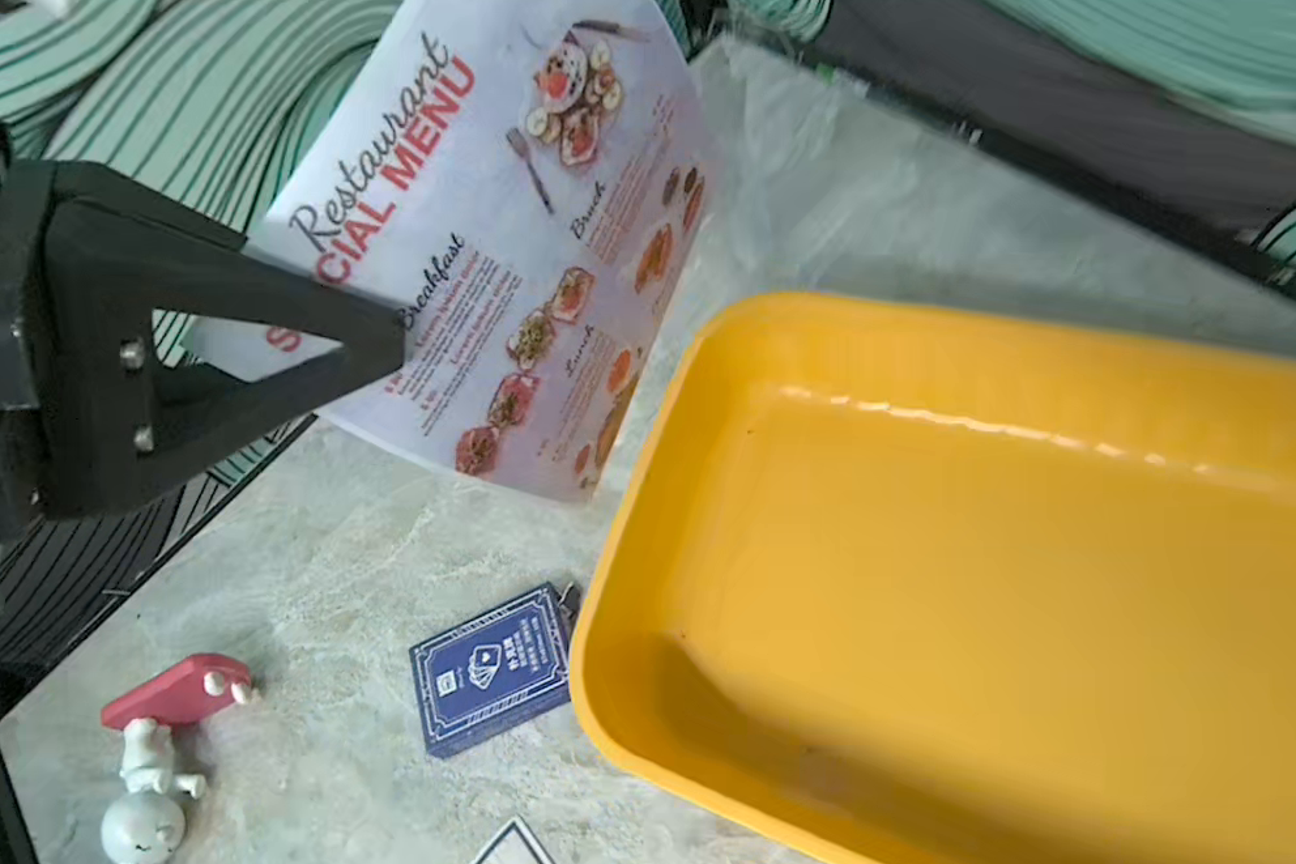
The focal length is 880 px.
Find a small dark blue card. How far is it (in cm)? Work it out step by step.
Position in the image: (491, 667)
Edge pixels: (478, 616), (526, 720)
Size in the image = √((526 - 478)² + (720 - 616)²) = 115 px
True size ≈ 6.1 cm
Depth = focal length · true size / size in the image = 880 · 6.1 / 115 = 46.7 cm
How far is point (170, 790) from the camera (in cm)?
51.3
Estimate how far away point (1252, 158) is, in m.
0.467
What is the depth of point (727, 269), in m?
0.583
